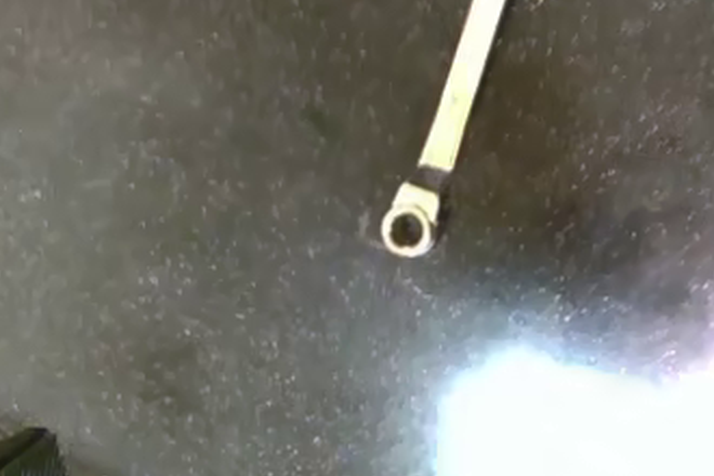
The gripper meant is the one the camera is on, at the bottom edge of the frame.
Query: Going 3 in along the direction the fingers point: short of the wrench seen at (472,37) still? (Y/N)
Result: Y
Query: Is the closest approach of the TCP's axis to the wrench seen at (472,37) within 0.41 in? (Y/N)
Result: N
